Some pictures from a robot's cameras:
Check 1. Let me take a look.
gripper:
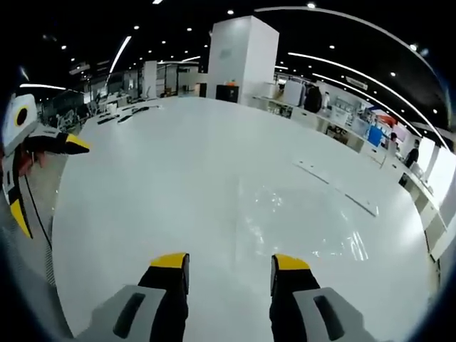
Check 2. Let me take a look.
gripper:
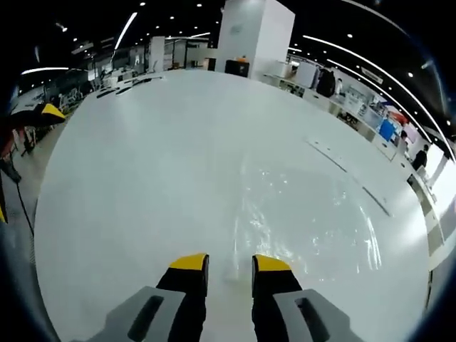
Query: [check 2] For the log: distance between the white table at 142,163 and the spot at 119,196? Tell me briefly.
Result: Close to 0.065 m.
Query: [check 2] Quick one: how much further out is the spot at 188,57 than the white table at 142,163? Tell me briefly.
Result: By about 4.199 m.
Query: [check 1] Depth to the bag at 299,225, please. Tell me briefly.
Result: About 0.229 m.
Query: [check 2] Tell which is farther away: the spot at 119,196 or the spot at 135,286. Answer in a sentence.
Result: The spot at 119,196 is the more distant one.
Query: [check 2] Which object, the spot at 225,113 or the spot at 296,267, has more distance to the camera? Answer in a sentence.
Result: The spot at 225,113 is more distant.
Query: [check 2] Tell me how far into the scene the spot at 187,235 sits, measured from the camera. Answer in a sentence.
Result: It's roughly 0.145 m from the lens.
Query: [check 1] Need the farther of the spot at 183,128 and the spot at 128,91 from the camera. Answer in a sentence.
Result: It would be the spot at 128,91.
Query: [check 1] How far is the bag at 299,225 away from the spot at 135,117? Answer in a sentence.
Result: I get 0.892 m.
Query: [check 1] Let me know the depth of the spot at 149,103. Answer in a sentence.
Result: It's roughly 1.119 m from the lens.
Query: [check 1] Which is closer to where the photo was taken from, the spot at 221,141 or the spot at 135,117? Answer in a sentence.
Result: The spot at 221,141 is closer.
